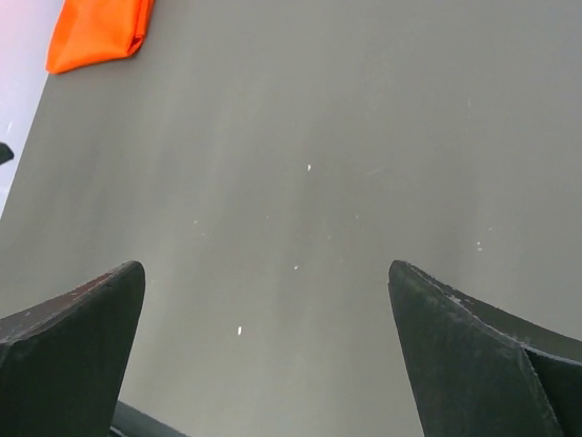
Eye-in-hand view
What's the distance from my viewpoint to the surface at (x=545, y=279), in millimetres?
~320 millimetres.

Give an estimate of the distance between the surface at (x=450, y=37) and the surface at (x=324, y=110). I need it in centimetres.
~14.1 centimetres.

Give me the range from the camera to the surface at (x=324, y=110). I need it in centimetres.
~44.9 centimetres.

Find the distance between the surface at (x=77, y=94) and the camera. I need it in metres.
~0.688 metres.

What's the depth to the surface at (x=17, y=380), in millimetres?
~74 millimetres.

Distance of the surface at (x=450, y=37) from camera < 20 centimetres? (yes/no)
No.

